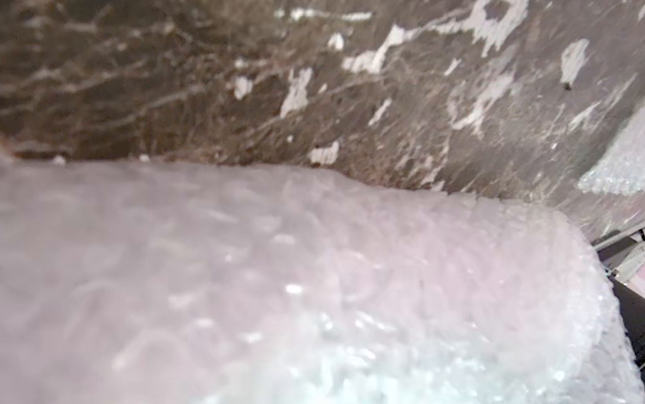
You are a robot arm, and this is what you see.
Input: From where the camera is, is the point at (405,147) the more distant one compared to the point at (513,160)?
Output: no
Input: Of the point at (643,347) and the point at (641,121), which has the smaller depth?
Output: the point at (641,121)
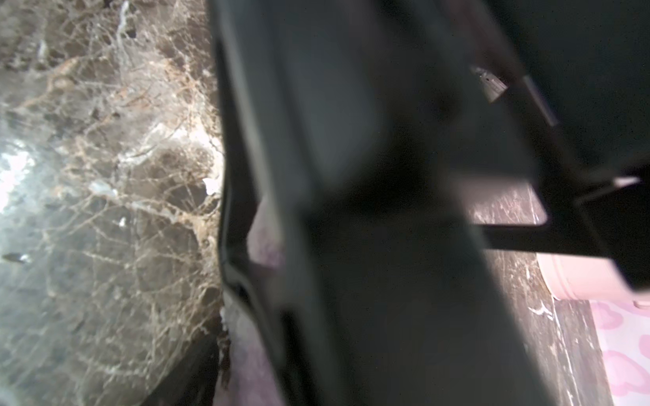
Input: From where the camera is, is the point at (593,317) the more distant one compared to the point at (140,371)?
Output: yes
